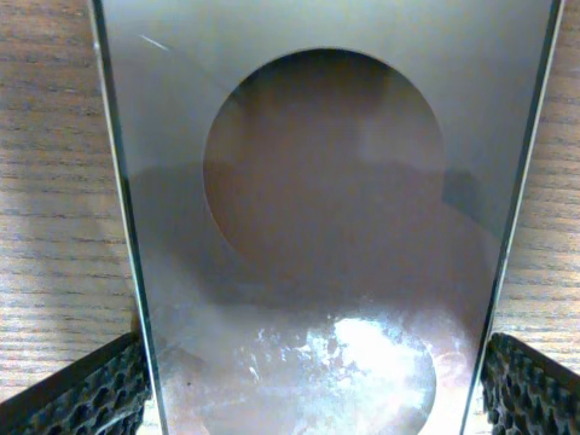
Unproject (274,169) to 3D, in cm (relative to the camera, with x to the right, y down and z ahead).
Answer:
(-0.3, -1.0, 8.1)

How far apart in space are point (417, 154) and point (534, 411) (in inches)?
2.30

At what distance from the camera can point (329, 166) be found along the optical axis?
0.081 metres

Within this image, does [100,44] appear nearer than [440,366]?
Yes

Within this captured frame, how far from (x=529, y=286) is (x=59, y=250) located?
0.111m

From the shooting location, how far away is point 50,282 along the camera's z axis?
93mm

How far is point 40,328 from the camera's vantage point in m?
0.097

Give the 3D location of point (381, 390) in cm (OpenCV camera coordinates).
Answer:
(2.4, 4.5, 9.9)

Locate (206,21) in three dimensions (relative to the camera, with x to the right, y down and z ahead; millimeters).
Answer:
(-15, -35, 71)

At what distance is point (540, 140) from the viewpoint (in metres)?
0.080

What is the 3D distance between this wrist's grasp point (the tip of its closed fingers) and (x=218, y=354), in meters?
0.024

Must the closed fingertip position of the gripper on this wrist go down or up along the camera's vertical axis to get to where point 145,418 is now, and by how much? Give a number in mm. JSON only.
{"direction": "down", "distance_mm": 19}

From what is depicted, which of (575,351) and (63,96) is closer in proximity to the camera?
(63,96)

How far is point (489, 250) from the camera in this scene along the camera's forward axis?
0.088 meters

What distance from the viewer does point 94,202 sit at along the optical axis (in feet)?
0.282

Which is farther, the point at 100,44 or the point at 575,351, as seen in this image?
the point at 575,351

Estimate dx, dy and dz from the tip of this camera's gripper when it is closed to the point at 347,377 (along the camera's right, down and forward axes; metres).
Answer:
(0.008, 0.007, 0.003)

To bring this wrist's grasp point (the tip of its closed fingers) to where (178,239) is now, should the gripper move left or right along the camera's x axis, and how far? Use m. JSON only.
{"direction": "left", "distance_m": 0.030}

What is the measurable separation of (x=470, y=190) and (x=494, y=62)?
0.086 feet

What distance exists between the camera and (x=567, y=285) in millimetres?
93

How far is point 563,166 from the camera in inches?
3.26

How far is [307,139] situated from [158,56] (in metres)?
0.031

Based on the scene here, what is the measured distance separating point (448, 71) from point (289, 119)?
0.032m

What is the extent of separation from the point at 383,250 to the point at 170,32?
0.061 metres

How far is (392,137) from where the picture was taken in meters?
0.079
